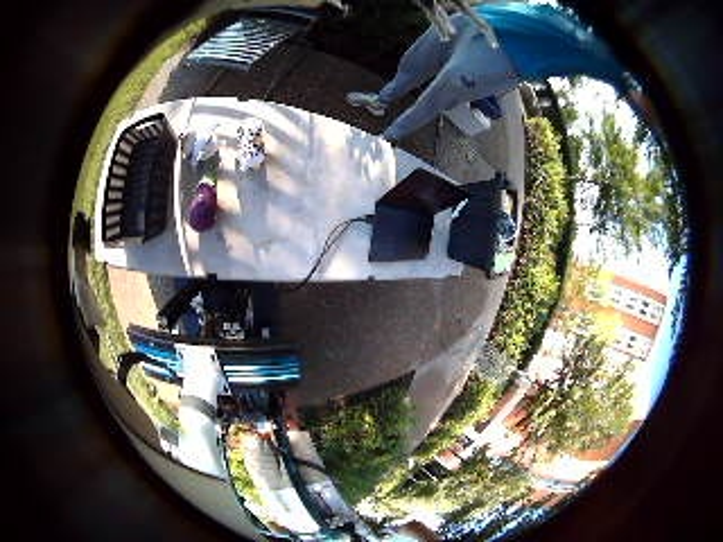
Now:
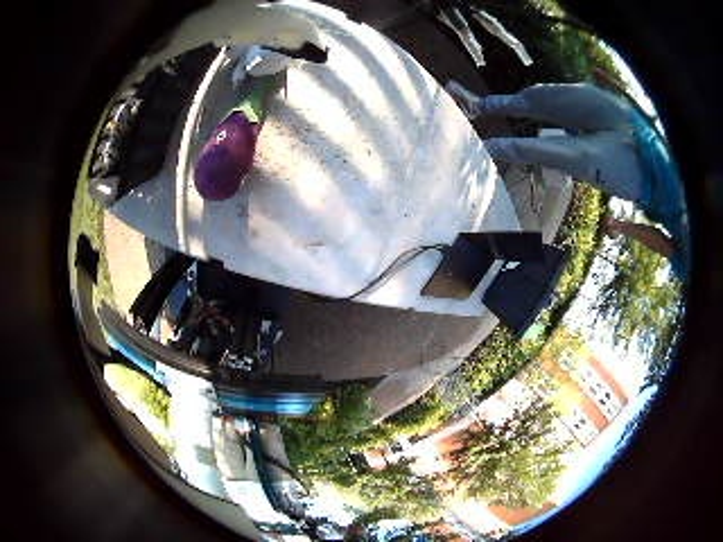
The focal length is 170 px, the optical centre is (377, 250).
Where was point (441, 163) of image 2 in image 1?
[334, 161]
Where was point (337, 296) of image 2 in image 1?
[298, 281]
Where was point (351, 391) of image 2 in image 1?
[386, 397]
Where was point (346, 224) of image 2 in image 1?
[283, 224]
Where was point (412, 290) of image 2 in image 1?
[361, 260]
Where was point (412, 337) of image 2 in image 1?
[421, 322]
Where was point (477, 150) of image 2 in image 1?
[362, 138]
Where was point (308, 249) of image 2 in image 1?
[264, 248]
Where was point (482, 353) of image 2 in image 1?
[504, 317]
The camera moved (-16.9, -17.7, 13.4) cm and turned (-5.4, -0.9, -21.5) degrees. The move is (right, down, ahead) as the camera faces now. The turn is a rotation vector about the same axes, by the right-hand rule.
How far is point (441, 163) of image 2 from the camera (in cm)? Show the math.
Same point in image 1: (334, 161)
Lens distortion: too large to triangulate
Depth ≈ 37.2 cm
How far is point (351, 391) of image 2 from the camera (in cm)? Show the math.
Same point in image 1: (386, 397)
Lens distortion: too large to triangulate
Depth ≈ 164.3 cm
